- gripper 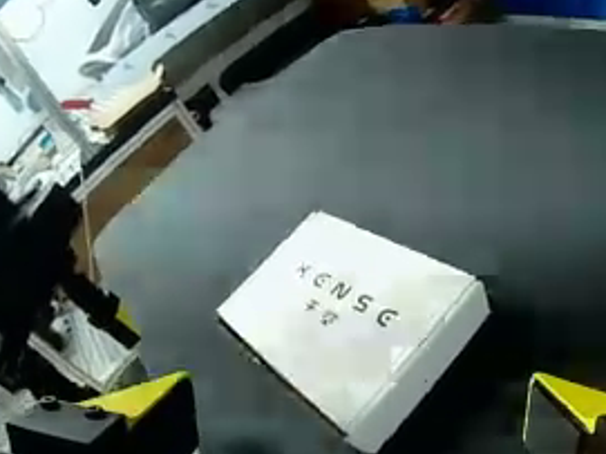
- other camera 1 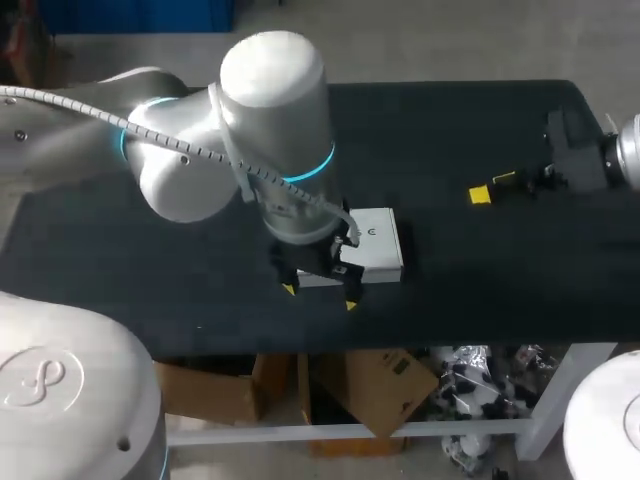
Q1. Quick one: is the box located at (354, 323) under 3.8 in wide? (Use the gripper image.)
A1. No

